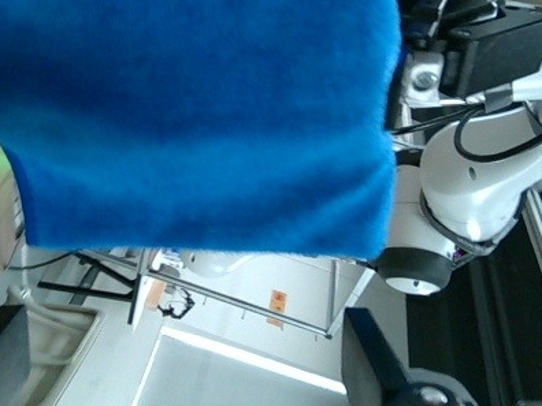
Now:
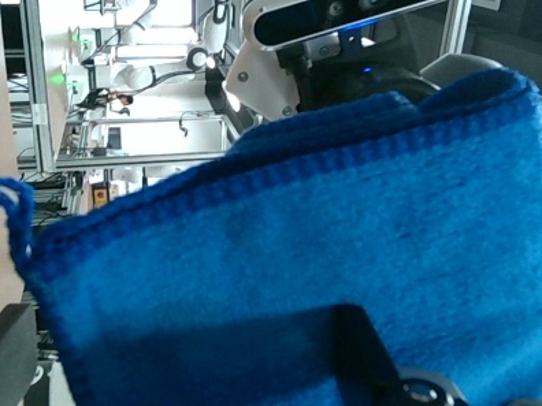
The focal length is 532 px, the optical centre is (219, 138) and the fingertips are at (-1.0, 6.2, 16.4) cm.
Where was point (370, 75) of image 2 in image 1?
out of view
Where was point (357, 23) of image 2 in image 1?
out of view
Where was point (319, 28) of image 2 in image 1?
out of view
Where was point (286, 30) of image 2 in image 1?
out of view
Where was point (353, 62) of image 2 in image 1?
out of view
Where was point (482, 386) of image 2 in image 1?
[290, 170]
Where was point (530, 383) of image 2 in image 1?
[335, 184]
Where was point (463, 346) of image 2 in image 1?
[271, 129]
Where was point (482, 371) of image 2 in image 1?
[286, 155]
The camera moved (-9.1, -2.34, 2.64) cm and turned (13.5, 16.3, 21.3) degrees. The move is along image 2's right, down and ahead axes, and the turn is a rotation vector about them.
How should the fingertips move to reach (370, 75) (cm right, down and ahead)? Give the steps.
Match in image 1: out of view, so can't triangulate
Depth: about 30.0 cm
Right of the camera = (x - centre x) * depth / focal length = (370 - 219) * 30.0 / 532 = 8.5 cm
Down from the camera = (y - centre y) * depth / focal length = (75 - 138) * 30.0 / 532 = -3.6 cm
Offset = (right, down, depth) - fingertips = (8.5, -3.6, 30.0) - (-1.0, 6.2, 16.4) = (9.5, -9.8, 13.6) cm
Between the fingers? no
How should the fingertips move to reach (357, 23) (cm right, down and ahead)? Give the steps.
Match in image 1: out of view, so can't triangulate
Depth: about 28.2 cm
Right of the camera = (x - centre x) * depth / focal length = (357 - 219) * 28.2 / 532 = 7.3 cm
Down from the camera = (y - centre y) * depth / focal length = (23 - 138) * 28.2 / 532 = -6.1 cm
Offset = (right, down, depth) - fingertips = (7.3, -6.1, 28.2) - (-1.0, 6.2, 16.4) = (8.3, -12.3, 11.8) cm
Between the fingers? no
